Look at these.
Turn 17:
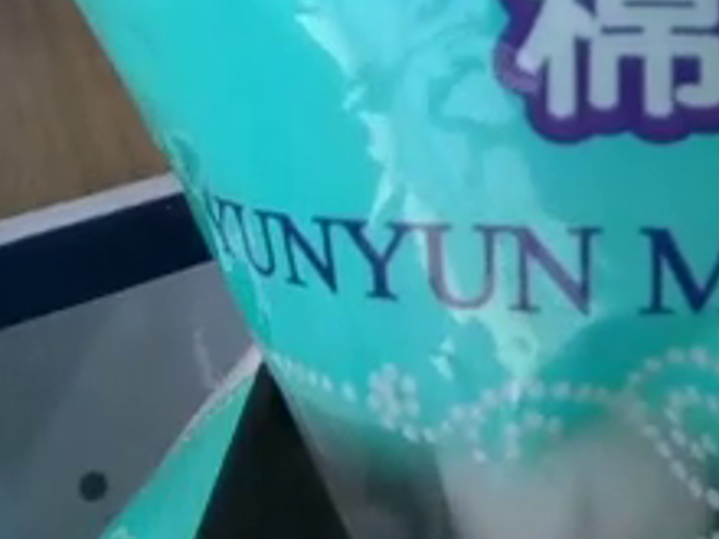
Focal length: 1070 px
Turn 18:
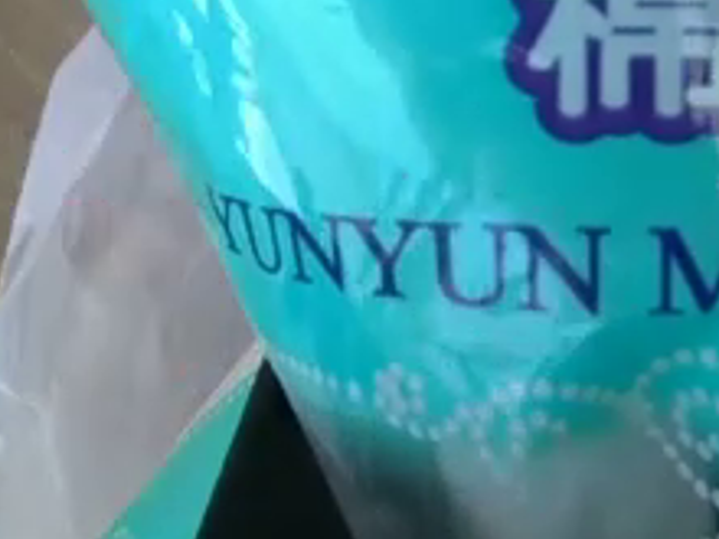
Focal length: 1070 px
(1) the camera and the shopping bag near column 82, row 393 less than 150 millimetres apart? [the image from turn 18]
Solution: Nope
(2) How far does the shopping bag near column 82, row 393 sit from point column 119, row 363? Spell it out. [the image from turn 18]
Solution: Eleven millimetres
